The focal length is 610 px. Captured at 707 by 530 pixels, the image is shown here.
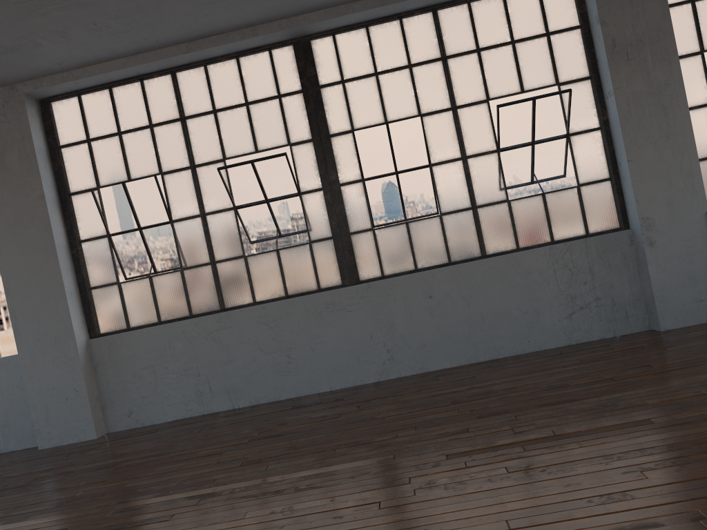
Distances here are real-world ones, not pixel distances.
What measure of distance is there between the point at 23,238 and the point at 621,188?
5.32 metres

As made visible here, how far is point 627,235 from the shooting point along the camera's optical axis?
5.29 metres

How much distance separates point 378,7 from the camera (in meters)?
5.20

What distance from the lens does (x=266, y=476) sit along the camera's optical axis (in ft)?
11.1

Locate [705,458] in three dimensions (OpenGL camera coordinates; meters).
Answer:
(1.41, -0.70, -2.44)

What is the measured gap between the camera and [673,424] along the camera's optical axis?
2897 millimetres

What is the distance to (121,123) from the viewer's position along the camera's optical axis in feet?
18.6

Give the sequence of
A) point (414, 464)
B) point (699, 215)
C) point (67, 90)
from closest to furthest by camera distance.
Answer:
point (414, 464), point (699, 215), point (67, 90)

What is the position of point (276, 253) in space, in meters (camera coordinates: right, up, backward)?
(-0.70, 0.26, -5.60)

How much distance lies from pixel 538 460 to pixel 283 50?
426 cm

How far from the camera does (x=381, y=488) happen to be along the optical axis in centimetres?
284

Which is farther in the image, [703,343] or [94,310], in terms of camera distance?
[94,310]

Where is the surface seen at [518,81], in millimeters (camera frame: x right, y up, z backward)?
(1450, 1764, -5388)

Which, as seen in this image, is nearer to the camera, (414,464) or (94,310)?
(414,464)

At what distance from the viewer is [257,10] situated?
501 cm

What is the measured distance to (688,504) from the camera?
2.10 meters

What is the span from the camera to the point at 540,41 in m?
5.36

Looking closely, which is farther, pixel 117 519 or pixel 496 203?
pixel 496 203

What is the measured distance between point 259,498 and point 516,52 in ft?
14.1

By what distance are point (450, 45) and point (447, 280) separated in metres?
2.09

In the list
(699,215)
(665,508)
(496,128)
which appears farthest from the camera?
(496,128)

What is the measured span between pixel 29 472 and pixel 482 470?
368 centimetres

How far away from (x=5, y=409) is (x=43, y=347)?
2.65 feet
